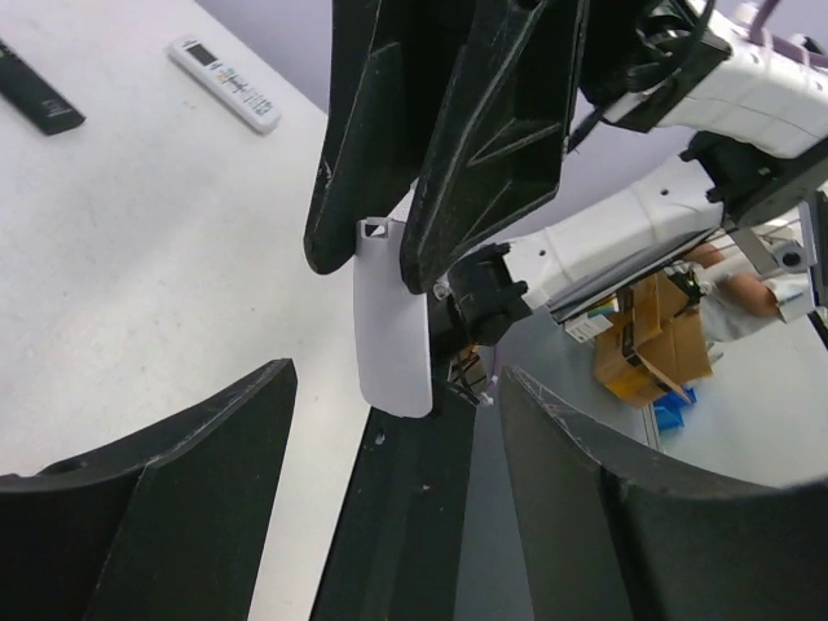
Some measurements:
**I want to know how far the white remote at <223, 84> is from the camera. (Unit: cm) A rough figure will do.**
57 cm

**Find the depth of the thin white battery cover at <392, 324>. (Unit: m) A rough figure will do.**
0.15 m

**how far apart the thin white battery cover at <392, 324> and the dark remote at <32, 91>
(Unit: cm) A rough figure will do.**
45 cm

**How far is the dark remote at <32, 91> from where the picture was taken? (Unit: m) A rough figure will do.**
0.41 m

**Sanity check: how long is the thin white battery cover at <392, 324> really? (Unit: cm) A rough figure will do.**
6 cm

